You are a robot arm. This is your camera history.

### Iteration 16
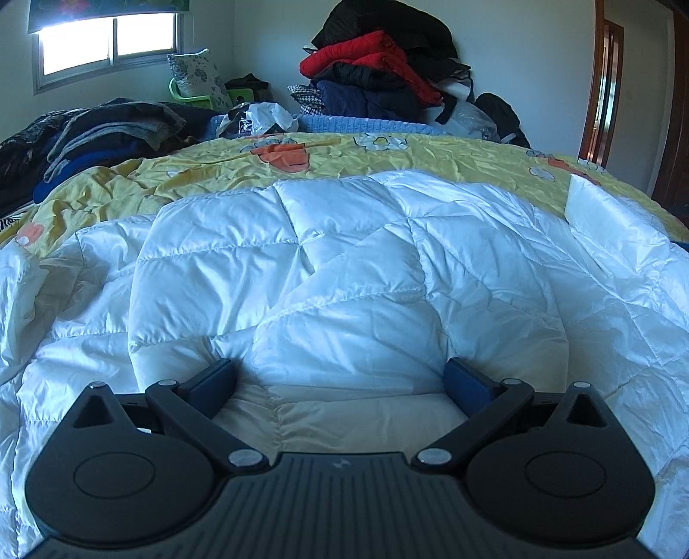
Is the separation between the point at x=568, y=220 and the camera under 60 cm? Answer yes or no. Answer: yes
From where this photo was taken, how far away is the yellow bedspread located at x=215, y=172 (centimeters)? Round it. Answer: 37 cm

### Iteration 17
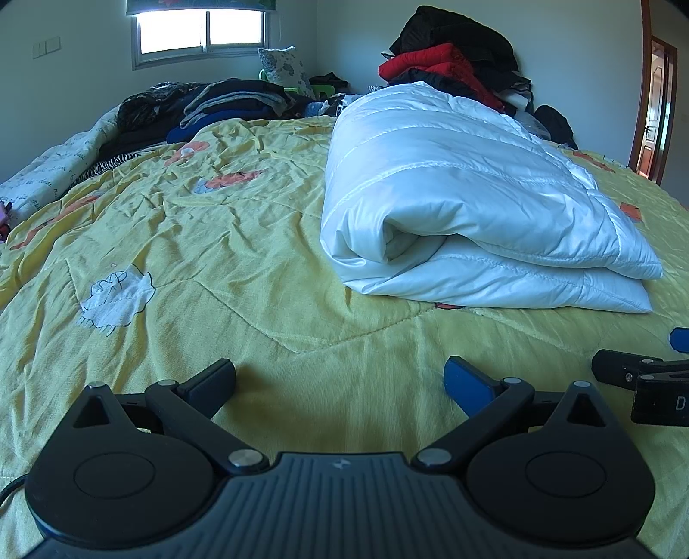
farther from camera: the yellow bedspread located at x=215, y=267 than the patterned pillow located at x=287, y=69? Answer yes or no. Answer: no
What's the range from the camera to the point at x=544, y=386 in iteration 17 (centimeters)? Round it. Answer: 14 cm
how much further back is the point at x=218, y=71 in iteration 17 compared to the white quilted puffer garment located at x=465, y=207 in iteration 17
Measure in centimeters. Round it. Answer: 163 cm
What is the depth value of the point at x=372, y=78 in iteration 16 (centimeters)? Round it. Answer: 117 cm
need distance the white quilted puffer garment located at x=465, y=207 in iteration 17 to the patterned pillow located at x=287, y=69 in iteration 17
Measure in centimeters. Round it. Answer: 226 cm
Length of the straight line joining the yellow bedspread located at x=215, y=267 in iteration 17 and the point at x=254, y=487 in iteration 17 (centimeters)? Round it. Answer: 19 cm
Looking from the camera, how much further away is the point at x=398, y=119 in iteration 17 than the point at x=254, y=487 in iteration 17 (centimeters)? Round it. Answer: 16 cm
